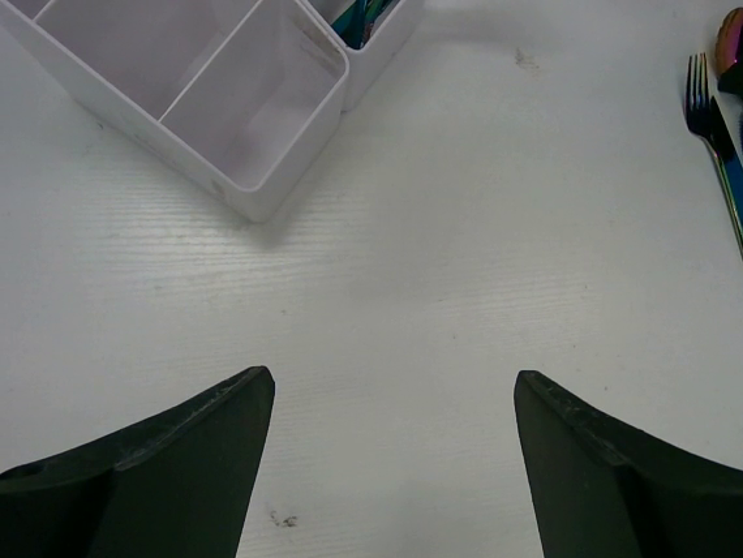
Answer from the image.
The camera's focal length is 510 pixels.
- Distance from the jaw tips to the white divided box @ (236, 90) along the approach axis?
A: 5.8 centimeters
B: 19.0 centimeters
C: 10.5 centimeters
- B: 19.0 centimeters
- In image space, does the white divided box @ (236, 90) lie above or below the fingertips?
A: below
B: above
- B: above
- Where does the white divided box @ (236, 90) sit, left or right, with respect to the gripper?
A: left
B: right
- A: left
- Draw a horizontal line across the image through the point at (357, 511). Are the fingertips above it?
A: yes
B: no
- A: yes
